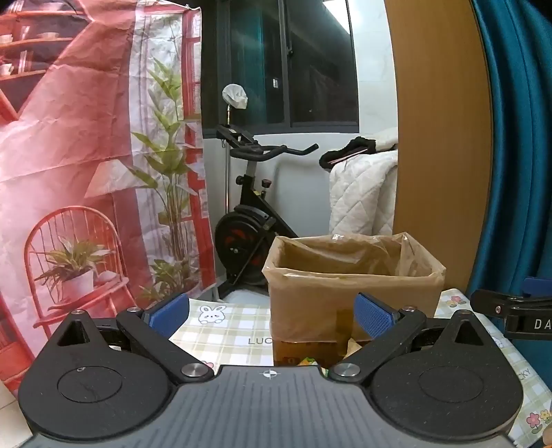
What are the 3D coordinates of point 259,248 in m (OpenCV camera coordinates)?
(-0.069, 0.092, 1.494)

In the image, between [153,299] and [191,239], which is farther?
[191,239]

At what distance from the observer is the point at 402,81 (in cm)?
61.4

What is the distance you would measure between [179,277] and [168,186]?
0.434m

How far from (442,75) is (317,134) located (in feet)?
2.984

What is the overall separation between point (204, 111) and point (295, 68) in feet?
2.379

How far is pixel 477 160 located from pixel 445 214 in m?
0.203

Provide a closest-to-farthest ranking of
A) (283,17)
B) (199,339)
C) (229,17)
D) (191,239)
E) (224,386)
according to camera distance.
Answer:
(224,386) → (199,339) → (191,239) → (283,17) → (229,17)

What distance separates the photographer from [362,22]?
1043 millimetres

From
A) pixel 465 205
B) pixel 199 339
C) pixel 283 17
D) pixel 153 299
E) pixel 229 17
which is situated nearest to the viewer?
pixel 199 339

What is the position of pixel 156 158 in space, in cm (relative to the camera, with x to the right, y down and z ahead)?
(-48.0, -30.7, 96.7)

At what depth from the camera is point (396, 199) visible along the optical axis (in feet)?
2.455

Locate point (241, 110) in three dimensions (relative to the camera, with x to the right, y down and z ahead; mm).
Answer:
(-226, -899, 1751)

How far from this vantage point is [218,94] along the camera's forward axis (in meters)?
1.735

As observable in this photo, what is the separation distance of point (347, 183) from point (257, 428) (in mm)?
1024

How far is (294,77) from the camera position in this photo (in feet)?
4.933

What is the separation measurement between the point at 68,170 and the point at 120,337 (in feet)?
2.895

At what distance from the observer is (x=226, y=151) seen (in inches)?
68.77

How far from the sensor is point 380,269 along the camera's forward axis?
22.05 inches

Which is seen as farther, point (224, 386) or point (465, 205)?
point (465, 205)

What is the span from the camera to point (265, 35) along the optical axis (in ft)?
5.004

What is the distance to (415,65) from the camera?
0.571 meters
